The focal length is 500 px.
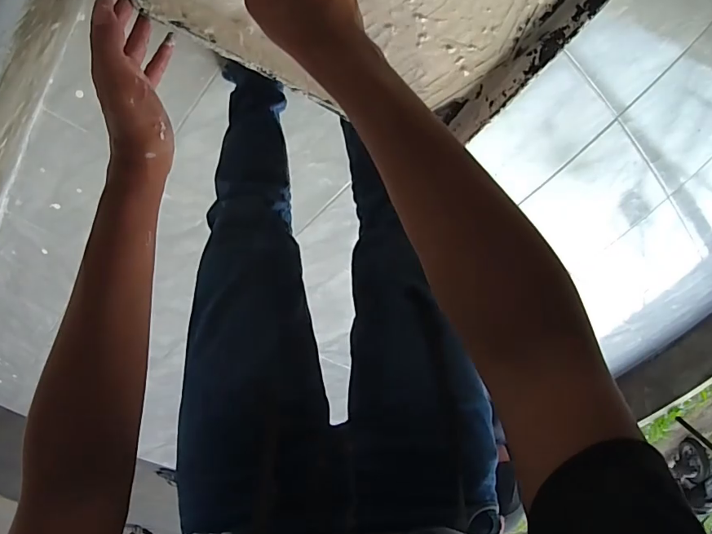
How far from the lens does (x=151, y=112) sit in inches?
11.31

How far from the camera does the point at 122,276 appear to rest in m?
0.304

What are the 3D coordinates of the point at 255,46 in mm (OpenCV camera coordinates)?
(-83, -192, 401)

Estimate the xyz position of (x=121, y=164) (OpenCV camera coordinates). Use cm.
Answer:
(-15.4, -6.7, 30.0)

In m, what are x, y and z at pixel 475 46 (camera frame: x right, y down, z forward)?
(0.123, -0.206, 0.441)

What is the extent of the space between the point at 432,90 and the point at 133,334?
1.177 ft

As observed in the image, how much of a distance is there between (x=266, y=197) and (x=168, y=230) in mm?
711

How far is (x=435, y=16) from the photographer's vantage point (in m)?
0.420

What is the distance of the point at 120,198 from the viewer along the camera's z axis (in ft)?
0.985

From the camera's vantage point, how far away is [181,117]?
3.193 ft

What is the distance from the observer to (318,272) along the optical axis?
1.400 meters

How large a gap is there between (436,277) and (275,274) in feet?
1.049

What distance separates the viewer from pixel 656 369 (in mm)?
1872

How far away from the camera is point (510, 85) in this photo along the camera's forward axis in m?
0.461

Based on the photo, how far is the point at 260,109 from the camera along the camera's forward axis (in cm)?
79.8
